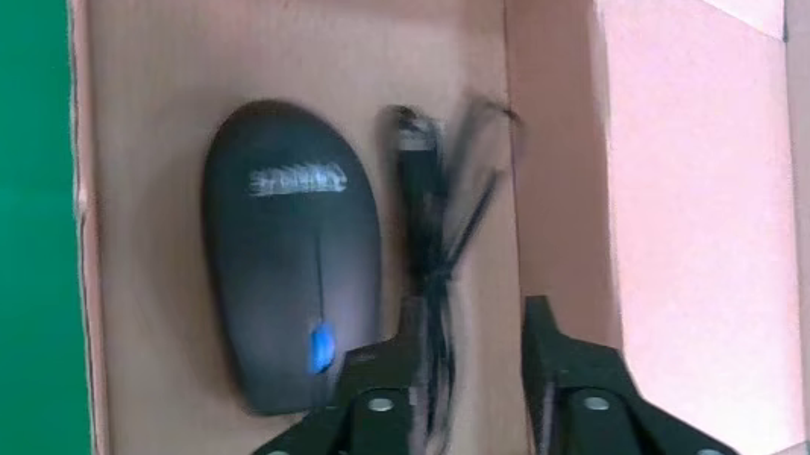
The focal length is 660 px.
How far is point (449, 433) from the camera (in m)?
0.272
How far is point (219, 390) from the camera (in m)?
0.230
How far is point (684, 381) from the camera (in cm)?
32.1
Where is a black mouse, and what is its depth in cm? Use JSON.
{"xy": [290, 210], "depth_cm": 21.5}
